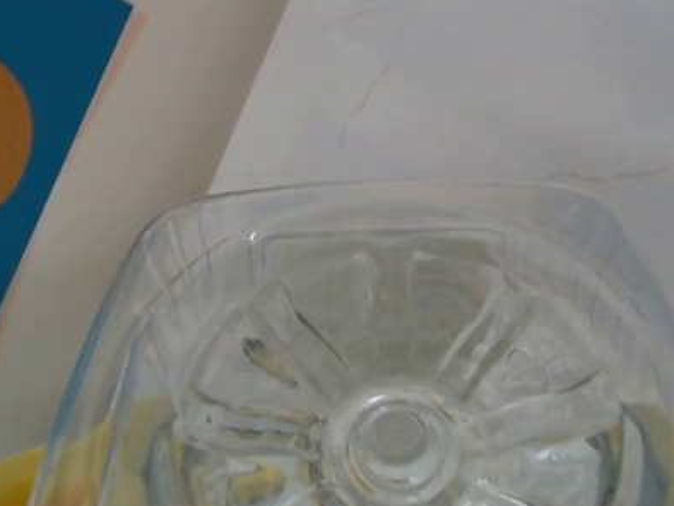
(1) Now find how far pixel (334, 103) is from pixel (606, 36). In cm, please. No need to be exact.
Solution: 26 cm.
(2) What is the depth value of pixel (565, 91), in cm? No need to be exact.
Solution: 43 cm.
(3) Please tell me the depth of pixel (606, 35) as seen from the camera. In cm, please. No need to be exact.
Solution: 42 cm.
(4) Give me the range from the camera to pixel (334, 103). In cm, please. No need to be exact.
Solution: 61 cm.
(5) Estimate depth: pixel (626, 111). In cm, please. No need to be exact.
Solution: 39 cm.
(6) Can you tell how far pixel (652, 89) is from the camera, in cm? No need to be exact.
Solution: 38 cm.
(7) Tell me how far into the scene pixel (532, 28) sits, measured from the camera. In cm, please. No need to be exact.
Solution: 46 cm.
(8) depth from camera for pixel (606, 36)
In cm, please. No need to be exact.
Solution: 42 cm.
